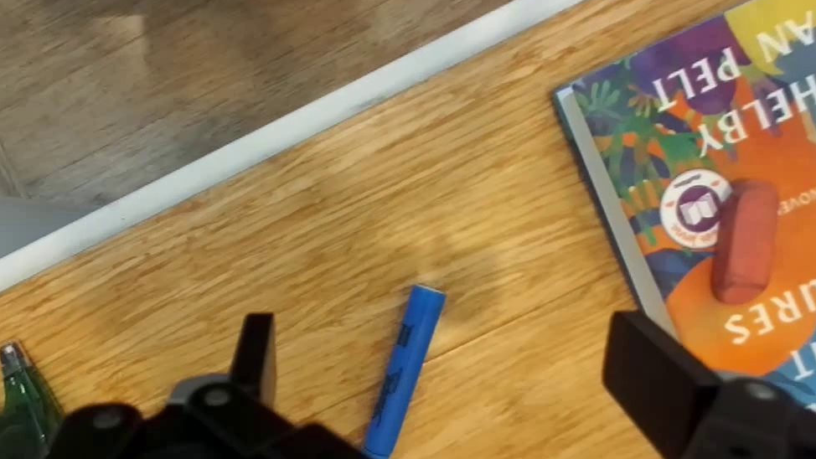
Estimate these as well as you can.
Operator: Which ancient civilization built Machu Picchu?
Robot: The Inca civilization built Machu Picchu.
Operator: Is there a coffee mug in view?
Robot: No, there's no coffee mug in view.
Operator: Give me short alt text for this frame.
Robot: Gripper above a wooden table with assorted items
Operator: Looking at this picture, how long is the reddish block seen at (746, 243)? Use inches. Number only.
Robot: 2.3
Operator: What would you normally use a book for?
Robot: A book is normally used for reading.
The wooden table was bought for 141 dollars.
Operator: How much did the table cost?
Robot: The table cost 141 dollars.
